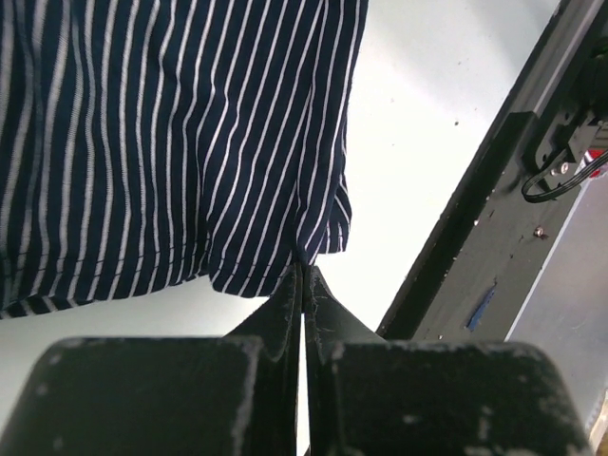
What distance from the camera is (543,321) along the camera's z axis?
1.217ft

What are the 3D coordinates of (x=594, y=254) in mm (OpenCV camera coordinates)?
(315, 25, 403)

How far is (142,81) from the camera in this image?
132 millimetres

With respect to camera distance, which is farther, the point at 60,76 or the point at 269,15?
the point at 269,15

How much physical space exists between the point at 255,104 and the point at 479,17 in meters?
0.173

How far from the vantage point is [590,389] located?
0.502 m

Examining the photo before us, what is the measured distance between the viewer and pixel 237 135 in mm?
152

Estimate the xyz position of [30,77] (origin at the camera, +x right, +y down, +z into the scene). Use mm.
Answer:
(-87, -49, 116)

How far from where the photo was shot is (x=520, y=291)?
0.328 m

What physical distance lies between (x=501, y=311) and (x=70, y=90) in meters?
0.336

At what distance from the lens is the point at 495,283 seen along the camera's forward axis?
11.99 inches

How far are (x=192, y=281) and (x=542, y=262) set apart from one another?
31.7cm

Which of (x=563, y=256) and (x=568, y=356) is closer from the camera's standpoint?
(x=563, y=256)

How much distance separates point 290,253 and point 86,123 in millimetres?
91

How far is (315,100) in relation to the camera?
0.165 metres

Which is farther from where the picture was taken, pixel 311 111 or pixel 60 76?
pixel 311 111

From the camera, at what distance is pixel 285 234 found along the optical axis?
165mm

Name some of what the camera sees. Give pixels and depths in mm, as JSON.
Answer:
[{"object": "cloth", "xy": [171, 142], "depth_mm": 143}]
